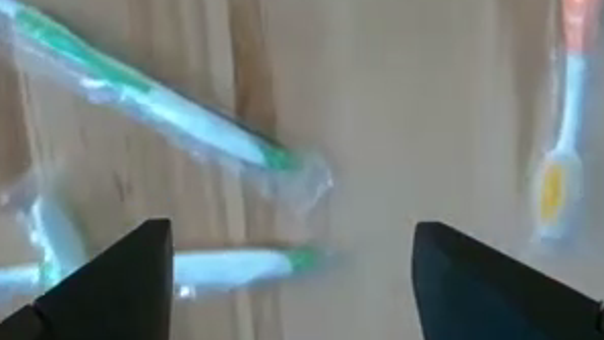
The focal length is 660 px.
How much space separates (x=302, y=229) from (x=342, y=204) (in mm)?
19

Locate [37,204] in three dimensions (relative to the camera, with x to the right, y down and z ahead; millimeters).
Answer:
(-111, 15, 267)

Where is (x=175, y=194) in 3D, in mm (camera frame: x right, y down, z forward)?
(-52, 10, 266)

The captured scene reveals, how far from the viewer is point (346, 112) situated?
252 millimetres

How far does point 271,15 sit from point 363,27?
0.110 ft

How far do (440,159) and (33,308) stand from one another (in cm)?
20.2

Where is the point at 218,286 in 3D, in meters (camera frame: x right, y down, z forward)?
(-0.035, 0.048, 0.272)

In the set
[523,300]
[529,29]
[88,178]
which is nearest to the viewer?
[523,300]

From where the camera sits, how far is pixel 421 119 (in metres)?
0.25

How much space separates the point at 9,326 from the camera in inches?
2.66

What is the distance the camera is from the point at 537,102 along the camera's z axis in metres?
0.25

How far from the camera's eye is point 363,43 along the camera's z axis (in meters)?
0.24

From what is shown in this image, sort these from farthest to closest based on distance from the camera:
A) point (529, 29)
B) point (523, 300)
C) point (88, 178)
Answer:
point (88, 178) > point (529, 29) > point (523, 300)

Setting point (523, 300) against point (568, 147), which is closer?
point (523, 300)

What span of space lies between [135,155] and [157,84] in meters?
0.03

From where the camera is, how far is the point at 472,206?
26.1 cm

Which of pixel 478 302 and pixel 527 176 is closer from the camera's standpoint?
pixel 478 302

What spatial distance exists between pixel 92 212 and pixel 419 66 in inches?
5.67

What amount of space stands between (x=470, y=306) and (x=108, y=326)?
0.04 metres

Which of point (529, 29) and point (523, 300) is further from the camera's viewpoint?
point (529, 29)

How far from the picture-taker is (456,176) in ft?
0.84

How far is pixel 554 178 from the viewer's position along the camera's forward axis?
25.2cm

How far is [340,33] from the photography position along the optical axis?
24.3cm
